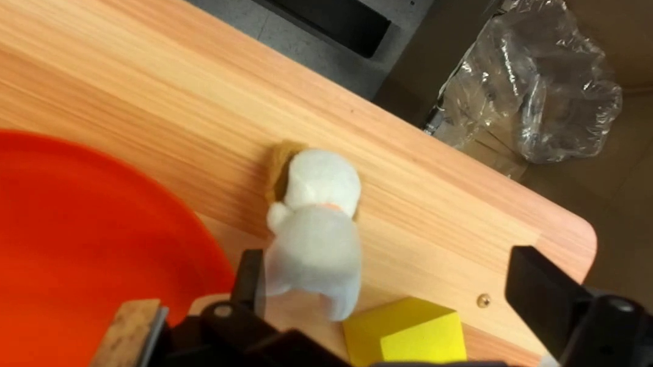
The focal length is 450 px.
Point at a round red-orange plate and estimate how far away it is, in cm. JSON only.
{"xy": [44, 227], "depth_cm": 18.0}
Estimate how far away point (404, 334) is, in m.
0.20
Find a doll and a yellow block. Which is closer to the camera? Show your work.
Doll: at (318, 239), depth ≈ 16.2 cm
Yellow block: at (409, 337), depth ≈ 19.9 cm
Depths: 16.2 < 19.9
Answer: doll
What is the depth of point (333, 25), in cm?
75.4
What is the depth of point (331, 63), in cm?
78.5
